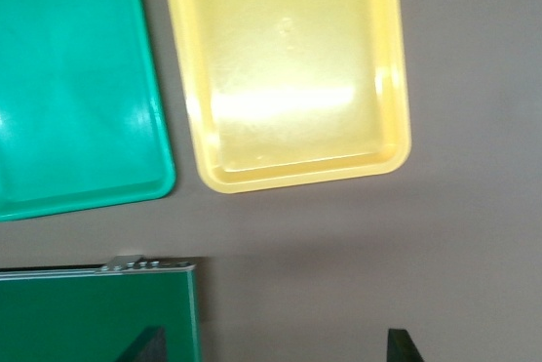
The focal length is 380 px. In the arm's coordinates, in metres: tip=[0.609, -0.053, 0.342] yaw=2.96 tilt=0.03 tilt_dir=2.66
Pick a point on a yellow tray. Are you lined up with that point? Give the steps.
Yellow tray: at (290, 50)
Going straight down, the gripper lands at: (287, 213)
Error right in the picture ≈ 0.007 m
Error up in the picture ≈ 0.208 m
Picture right, in the arm's axes = (cos(yaw), sin(yaw)) = (cos(2.96), sin(2.96)) = (-0.984, 0.181)
Picture up, in the arm's axes = (-sin(yaw), cos(yaw)) = (-0.181, -0.984)
Move = error right * picture right + error up * picture up = 0.007 * (-0.984, 0.181) + 0.208 * (-0.181, -0.984) = (-0.045, -0.203) m
Goal = tip + move = (0.609, -0.053) + (-0.045, -0.203) = (0.564, -0.256) m
Distance to move = sqrt((-0.045)^2 + (-0.203)^2) = 0.208 m
Lined up (within 0.02 m)? 0.208 >= 0.02, so no
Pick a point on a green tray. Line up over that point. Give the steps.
Green tray: at (80, 138)
Going straight down, the gripper lands at: (287, 213)
Error right in the picture ≈ -0.263 m
Error up in the picture ≈ 0.102 m
Picture right, in the arm's axes = (cos(yaw), sin(yaw)) = (cos(2.96), sin(2.96)) = (-0.984, 0.181)
Picture up, in the arm's axes = (-sin(yaw), cos(yaw)) = (-0.181, -0.984)
Move = error right * picture right + error up * picture up = -0.263 * (-0.984, 0.181) + 0.102 * (-0.181, -0.984) = (0.240, -0.148) m
Goal = tip + move = (0.609, -0.053) + (0.240, -0.148) = (0.849, -0.201) m
Distance to move = sqrt(0.240^2 + (-0.148)^2) = 0.282 m
Already lined up (within 0.02 m)? 0.282 >= 0.02, so no
